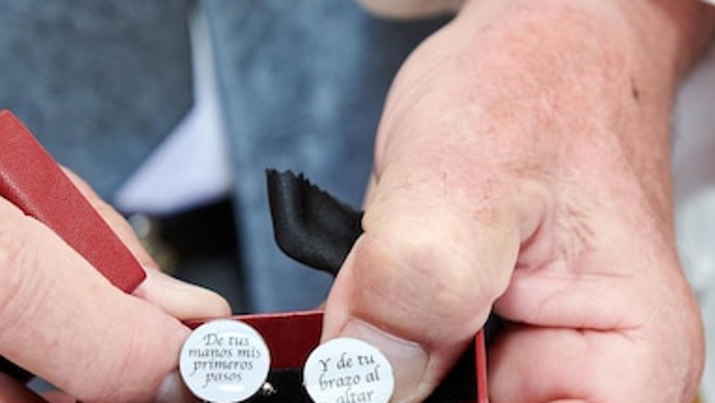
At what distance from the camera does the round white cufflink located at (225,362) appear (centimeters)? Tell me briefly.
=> In camera coordinates, the round white cufflink located at (225,362) has a depth of 34.4 centimeters.
